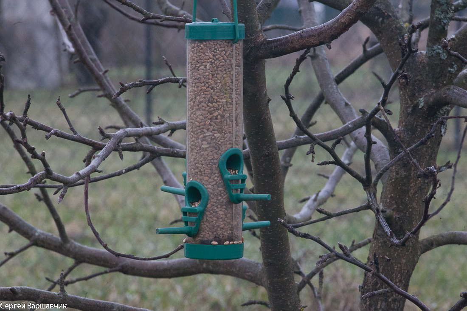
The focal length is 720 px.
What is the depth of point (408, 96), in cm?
86.9
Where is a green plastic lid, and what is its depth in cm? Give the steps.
Position in the image: (213, 30)
Edges: (185, 30), (244, 31)
Apparent span = √((244 − 185)² + (31 − 30)²) = 59 px
True span ≈ 6.5 cm
Depth = focal length × true span / apparent span = 720 × 6.5 / 59 = 79.3 cm
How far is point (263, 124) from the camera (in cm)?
77.5
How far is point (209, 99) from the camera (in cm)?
83.1
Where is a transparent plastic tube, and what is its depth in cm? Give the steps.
Position in the image: (214, 131)
Edges: (213, 40), (215, 242)
Apparent span = √((215 − 213)² + (242 − 40)²) = 202 px
True span ≈ 23.3 cm
Depth = focal length × true span / apparent span = 720 × 23.3 / 202 = 83.0 cm
